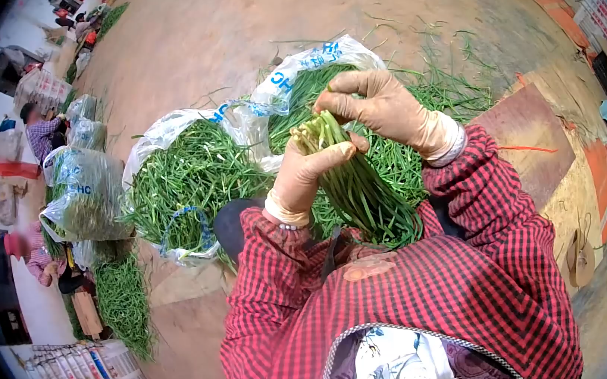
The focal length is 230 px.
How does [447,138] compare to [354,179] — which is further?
[354,179]

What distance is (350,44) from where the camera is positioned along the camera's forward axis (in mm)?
620

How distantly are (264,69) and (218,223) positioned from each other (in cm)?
86.1

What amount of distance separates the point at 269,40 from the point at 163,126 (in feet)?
2.58

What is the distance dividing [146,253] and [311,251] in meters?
1.15

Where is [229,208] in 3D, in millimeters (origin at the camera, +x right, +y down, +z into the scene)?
(-162, 40, 483)

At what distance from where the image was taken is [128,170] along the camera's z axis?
2.032 feet

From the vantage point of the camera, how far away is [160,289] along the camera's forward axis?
1.05 metres

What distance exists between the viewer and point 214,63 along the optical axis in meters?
1.12

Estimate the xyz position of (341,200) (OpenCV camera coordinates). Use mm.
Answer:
(53, 15, 314)

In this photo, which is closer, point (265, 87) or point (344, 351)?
point (344, 351)

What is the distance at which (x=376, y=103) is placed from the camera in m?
0.21

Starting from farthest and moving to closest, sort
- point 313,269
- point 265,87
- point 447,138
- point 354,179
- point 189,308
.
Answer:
point 189,308 → point 265,87 → point 313,269 → point 354,179 → point 447,138

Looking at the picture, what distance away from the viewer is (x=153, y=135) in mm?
550

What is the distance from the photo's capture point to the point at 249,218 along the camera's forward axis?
0.28m

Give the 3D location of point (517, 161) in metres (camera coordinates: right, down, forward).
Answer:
(0.582, -0.077, 0.417)

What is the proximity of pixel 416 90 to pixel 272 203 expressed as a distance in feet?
2.64

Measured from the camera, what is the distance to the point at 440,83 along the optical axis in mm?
779

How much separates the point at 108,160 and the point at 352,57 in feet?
4.91

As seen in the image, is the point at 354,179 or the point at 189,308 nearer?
the point at 354,179

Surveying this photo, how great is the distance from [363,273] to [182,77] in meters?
1.50

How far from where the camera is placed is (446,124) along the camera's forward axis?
19.7cm

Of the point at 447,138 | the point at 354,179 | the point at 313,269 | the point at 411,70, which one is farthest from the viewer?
the point at 411,70
